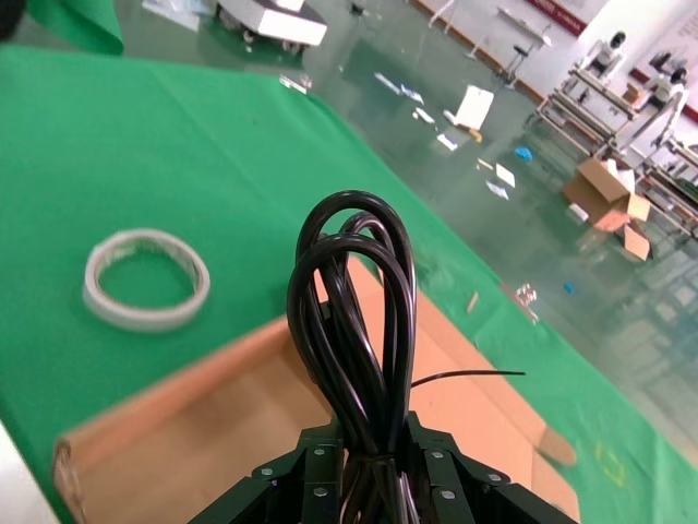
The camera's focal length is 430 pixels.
The surface at column 672, row 384 is at a depth of 2.8 metres.
Between the surface at column 570, row 37 and the surface at column 436, row 334, the object deeper in the scene is the surface at column 570, row 37.
The surface at column 405, row 39 is at a depth of 5.2 metres.
Of the surface at column 622, row 355 and the surface at column 672, row 129, the one sitting further away is the surface at column 672, row 129.
The distance of the surface at column 569, row 159 from the surface at column 436, row 334 is about 5.7 metres.
A string stretched from the surface at column 622, row 355 to the surface at column 672, row 384 would measure 0.5 metres.
In this image, the depth of the surface at column 569, row 159 is roughly 5.3 metres.
